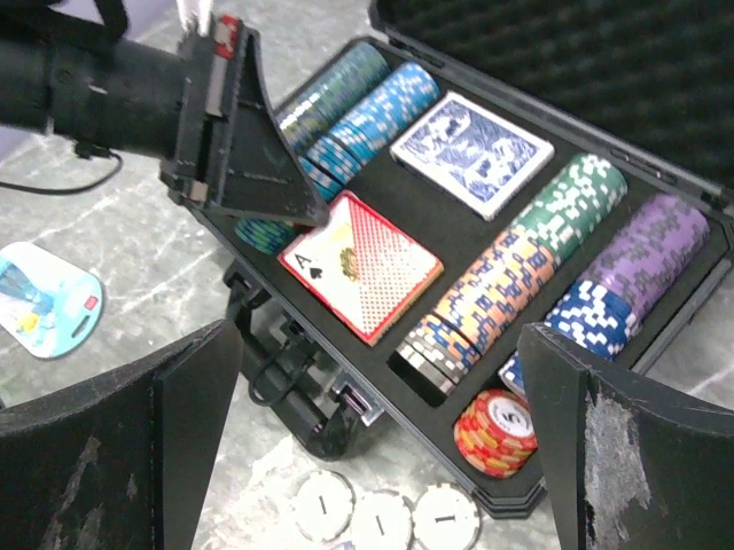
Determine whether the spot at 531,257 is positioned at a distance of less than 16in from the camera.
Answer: Yes
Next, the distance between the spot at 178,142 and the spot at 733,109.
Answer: Approximately 12.2in
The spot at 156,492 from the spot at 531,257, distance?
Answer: Approximately 8.7in
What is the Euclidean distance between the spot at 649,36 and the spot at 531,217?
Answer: Approximately 5.7in
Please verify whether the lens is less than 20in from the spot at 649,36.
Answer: Yes
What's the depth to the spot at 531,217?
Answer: Approximately 11.1in
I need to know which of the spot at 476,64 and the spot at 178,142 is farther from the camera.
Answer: The spot at 476,64
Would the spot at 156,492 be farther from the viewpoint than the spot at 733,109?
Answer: No
